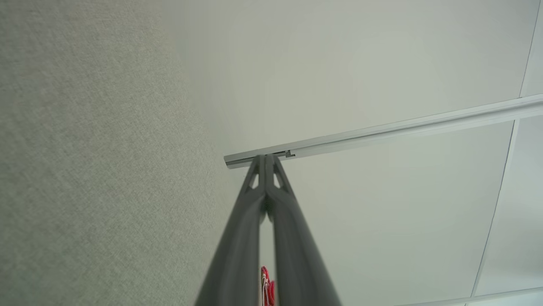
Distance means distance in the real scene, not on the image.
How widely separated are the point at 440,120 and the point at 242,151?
26.55 inches

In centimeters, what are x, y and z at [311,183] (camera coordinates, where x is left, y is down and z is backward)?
(-15.0, 13.6, -80.0)

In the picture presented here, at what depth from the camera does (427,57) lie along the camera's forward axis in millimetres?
594

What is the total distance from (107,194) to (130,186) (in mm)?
23

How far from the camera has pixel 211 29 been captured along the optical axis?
597 mm

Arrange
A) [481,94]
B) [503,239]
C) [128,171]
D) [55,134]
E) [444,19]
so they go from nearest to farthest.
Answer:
[55,134] → [128,171] → [444,19] → [481,94] → [503,239]

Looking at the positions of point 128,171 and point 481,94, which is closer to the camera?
point 128,171

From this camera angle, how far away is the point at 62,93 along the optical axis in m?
0.149

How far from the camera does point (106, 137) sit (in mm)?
179

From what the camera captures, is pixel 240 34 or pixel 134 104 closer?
pixel 134 104

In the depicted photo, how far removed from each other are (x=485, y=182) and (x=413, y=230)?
1.045 feet

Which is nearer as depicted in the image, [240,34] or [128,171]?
[128,171]

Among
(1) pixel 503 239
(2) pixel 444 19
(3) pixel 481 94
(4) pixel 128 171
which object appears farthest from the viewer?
(1) pixel 503 239

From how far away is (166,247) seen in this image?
0.724 feet

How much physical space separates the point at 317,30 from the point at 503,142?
2.440 ft

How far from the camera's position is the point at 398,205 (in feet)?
2.678

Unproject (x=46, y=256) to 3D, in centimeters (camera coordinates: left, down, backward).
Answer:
(14.3, 6.8, -12.3)

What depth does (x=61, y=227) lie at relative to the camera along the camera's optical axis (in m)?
0.134

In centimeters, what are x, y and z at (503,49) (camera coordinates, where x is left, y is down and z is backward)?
(-67.7, -29.0, -57.0)

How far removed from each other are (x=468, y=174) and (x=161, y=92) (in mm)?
999

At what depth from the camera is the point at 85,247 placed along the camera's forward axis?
0.145 meters

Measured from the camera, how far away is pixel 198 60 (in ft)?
2.089

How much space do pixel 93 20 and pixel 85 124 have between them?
0.344 feet
